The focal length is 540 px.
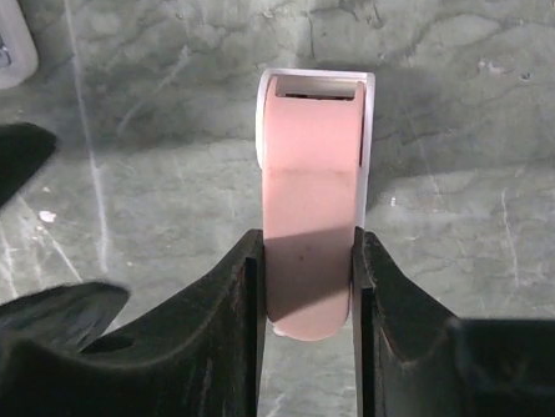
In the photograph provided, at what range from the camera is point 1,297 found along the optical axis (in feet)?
0.937

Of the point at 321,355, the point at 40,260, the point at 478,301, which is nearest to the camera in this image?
the point at 478,301

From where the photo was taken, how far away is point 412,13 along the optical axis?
0.432 feet

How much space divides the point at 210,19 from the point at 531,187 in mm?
104

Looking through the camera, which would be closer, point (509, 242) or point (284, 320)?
point (284, 320)

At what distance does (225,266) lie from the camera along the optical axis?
11.7 centimetres

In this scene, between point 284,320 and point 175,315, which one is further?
point 284,320

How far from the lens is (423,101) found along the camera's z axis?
14.6 cm

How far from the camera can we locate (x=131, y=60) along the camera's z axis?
170mm

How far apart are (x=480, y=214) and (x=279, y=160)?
76 mm

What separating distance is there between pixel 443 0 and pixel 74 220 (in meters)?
0.168

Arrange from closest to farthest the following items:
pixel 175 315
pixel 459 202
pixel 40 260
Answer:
pixel 175 315
pixel 459 202
pixel 40 260

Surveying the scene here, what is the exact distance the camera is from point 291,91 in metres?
0.127

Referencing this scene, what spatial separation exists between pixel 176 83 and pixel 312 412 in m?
0.171

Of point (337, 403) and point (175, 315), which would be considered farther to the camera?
point (337, 403)

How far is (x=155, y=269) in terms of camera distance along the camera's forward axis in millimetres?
231

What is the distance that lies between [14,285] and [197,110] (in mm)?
157

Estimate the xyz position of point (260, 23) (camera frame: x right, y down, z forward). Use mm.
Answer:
(-5, -51, 148)

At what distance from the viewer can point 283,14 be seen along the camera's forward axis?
14.4 centimetres

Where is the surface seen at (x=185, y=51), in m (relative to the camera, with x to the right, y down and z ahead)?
(-0.027, -0.046, 0.161)

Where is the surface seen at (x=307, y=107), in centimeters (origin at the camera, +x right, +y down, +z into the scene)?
(0.7, -2.2, 11.9)

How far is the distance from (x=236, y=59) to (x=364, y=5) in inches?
1.65

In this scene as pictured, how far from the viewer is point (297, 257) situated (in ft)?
0.431
